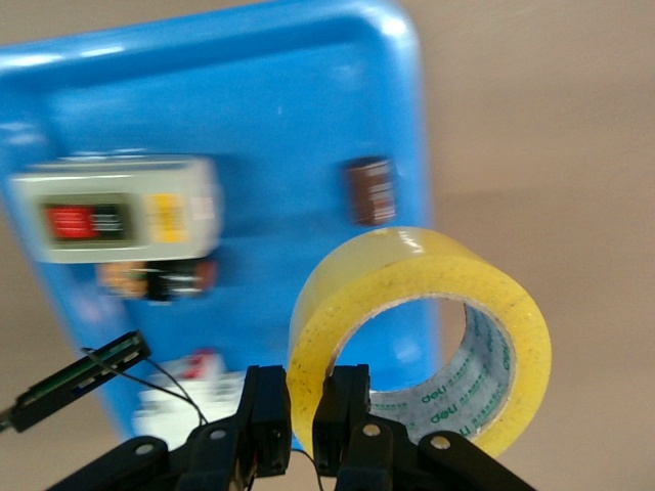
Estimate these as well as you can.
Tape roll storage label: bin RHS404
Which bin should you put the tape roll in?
The tape roll should go in bin RHS404.
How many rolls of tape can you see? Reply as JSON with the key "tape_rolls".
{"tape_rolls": 1}
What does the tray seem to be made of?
Blue plastic
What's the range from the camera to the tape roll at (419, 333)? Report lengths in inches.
Maybe 12 inches.
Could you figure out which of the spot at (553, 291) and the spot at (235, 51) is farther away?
The spot at (553, 291) is deeper.
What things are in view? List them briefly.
Tape roll, blue tray, pale grey device with a red switch, small brown cylinder, black-and-copper cylinder, white item, black gripper
